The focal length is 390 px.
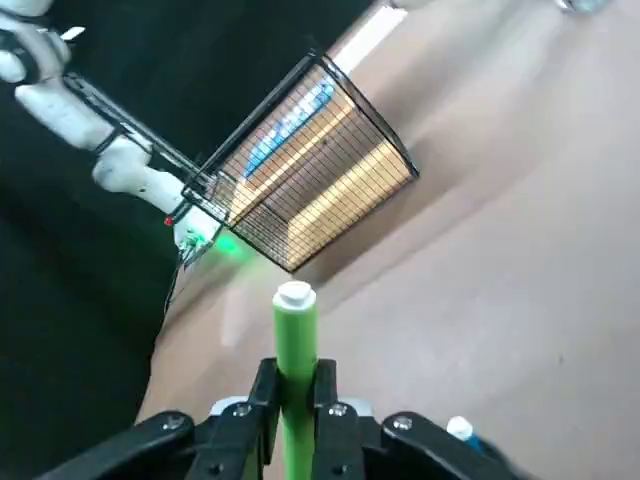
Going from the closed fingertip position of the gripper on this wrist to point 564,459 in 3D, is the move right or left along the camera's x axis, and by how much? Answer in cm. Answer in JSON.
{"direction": "right", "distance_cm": 18.3}

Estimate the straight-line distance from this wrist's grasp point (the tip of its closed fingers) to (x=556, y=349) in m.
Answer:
0.267

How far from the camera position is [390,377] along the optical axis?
43.0 cm

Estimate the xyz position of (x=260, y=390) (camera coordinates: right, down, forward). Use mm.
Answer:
(-19, 48, 123)

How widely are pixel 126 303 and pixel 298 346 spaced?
1.041 metres

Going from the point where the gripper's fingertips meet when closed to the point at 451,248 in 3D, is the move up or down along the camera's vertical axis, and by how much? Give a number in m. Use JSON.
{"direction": "up", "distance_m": 0.046}

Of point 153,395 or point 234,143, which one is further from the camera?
point 153,395

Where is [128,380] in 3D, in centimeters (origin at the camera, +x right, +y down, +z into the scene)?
(-45.7, 32.9, 91.1)

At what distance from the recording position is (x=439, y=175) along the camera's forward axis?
580 millimetres

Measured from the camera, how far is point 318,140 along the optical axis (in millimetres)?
581

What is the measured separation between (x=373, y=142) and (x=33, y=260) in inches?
32.33

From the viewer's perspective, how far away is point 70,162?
42.04 inches

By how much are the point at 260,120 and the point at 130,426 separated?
740 mm

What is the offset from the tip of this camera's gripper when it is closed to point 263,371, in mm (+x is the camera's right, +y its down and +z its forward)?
(-12, -8, -18)

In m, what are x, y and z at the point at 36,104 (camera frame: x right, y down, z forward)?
(-0.711, -0.343, 0.958)

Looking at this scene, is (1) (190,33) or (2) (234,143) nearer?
(2) (234,143)

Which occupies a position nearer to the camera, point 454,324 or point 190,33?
point 454,324

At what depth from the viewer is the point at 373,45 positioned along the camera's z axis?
1218 mm

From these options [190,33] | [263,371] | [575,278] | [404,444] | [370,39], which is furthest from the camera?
[190,33]

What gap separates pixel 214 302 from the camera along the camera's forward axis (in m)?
0.928

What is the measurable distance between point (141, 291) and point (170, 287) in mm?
108

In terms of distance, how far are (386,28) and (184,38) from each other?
770mm

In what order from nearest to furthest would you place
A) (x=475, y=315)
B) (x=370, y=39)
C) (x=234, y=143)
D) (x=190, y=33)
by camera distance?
1. (x=475, y=315)
2. (x=234, y=143)
3. (x=370, y=39)
4. (x=190, y=33)

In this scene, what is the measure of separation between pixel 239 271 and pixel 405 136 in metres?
0.488

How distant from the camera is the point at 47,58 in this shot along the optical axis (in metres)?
0.932

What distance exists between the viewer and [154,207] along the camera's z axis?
1211 mm

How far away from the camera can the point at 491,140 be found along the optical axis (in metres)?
0.541
